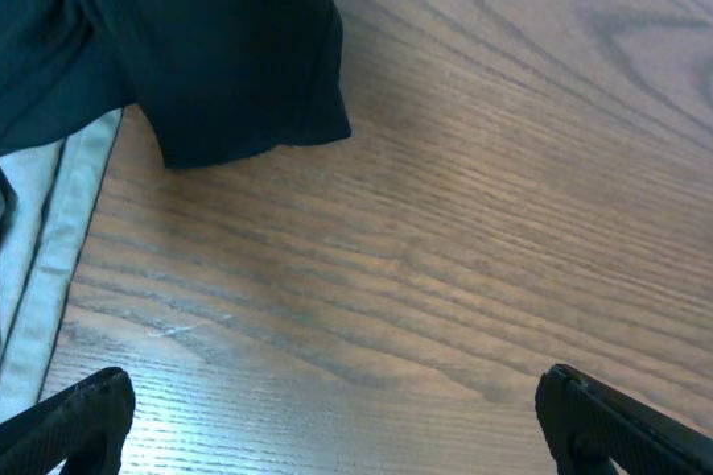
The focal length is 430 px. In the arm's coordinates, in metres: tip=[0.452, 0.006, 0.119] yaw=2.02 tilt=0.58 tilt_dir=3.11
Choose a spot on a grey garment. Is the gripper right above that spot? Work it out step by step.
Grey garment: pixel (3, 264)
Going straight down, the gripper lands at: (261, 315)
Error right in the image ≈ -0.107 m
Error up in the image ≈ 0.025 m
Image right, in the arm's axes = (cos(yaw), sin(yaw)) = (cos(2.02), sin(2.02)) = (-0.434, 0.901)
Image up, in the arm's axes = (-sin(yaw), cos(yaw)) = (-0.901, -0.434)
Move = error right * image right + error up * image up = -0.107 * (-0.434, 0.901) + 0.025 * (-0.901, -0.434) = (0.024, -0.107) m
New position = tip + move = (0.452, 0.006) + (0.024, -0.107) = (0.476, -0.101) m
Length of the move = sqrt(0.024^2 + (-0.107)^2) = 0.110 m
Lined up (within 0.02 m)? 0.110 >= 0.02, so no
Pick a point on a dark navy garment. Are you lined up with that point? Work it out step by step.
Dark navy garment: pixel (176, 66)
Going straight down, the gripper lands at: (261, 315)
Error right in the image ≈ -0.042 m
Error up in the image ≈ 0.109 m
Image right, in the arm's axes = (cos(yaw), sin(yaw)) = (cos(2.02), sin(2.02)) = (-0.434, 0.901)
Image up, in the arm's axes = (-sin(yaw), cos(yaw)) = (-0.901, -0.434)
Move = error right * image right + error up * image up = -0.042 * (-0.434, 0.901) + 0.109 * (-0.901, -0.434) = (-0.080, -0.085) m
New position = tip + move = (0.452, 0.006) + (-0.080, -0.085) = (0.372, -0.079) m
Length of the move = sqrt((-0.080)^2 + (-0.085)^2) = 0.117 m
Lined up (within 0.02 m)? 0.117 >= 0.02, so no
